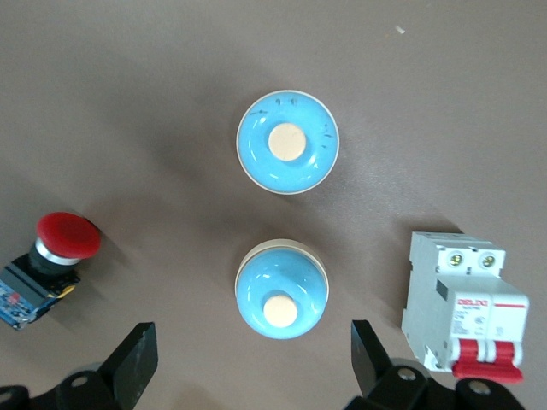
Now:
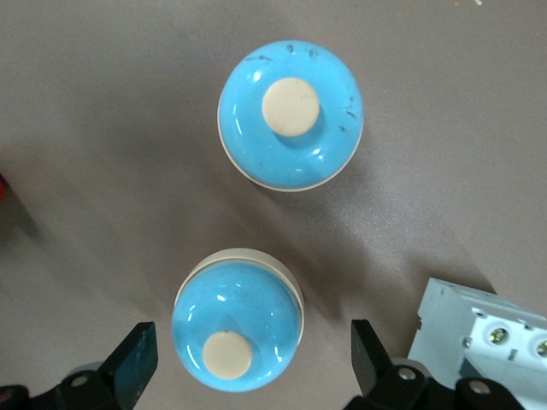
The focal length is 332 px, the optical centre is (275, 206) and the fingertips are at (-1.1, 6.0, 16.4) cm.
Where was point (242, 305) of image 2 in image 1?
[283, 277]
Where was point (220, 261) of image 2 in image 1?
[261, 252]
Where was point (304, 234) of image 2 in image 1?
[315, 219]
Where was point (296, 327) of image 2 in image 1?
[323, 286]
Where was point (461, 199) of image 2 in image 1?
[422, 171]
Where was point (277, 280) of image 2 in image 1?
[302, 256]
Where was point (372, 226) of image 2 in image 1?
[362, 204]
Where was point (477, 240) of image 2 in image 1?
[441, 198]
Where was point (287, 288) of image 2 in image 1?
[311, 260]
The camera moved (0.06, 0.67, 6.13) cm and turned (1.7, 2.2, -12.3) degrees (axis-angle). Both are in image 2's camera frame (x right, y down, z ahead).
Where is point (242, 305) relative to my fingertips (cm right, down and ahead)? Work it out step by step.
Same point in image 1: (283, 277)
Lens distortion: small
With the camera's turn undone = (283, 277) rotated by (-1.7, -2.2, 12.3) degrees = (254, 286)
Disparity in y = 286 - 305 = -19 px
Pixels from centre = 286 - 206 = 80 px
Depth = (focal length · move down - pixels from centre · move ahead) / disparity = (332 · 0.67 - 80 · 6.13) / (-19) = (222.44 - 490.4) / (-19) = -267.96 / (-19) = 14.1 cm
Right of the camera = (x - centre x) · depth / focal length = (242 - 275) · 14.1 / 332 = -1.4 cm
Down from the camera = (y - centre y) · depth / focal length = (305 - 206) · 14.1 / 332 = 4.2 cm
From the fingertips = (right, down, depth) - fingertips = (-1.4, 4.2, 14.1) - (-1.1, 6.0, 16.4) = (-0.3, -1.8, -2.3) cm
Between the fingers? no
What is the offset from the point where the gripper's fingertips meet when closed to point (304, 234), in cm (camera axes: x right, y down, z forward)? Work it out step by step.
Same point in image 1: (315, 219)
Lens distortion: small
With the camera's turn undone = (315, 219) rotated by (-1.7, -2.2, 12.3) degrees = (298, 236)
Disparity in x = 298 - 304 = -6 px, too small to triangulate
Depth by eye ≈ 16.2 cm
Right of the camera = (x - centre x) · depth / focal length = (304 - 275) · 16.2 / 332 = 1.4 cm
Down from the camera = (y - centre y) · depth / focal length = (234 - 206) · 16.2 / 332 = 1.4 cm
From the fingertips = (right, down, depth) - fingertips = (1.4, 1.4, 16.2) - (-1.1, 6.0, 16.4) = (2.5, -4.6, -0.2) cm
Between the fingers? no
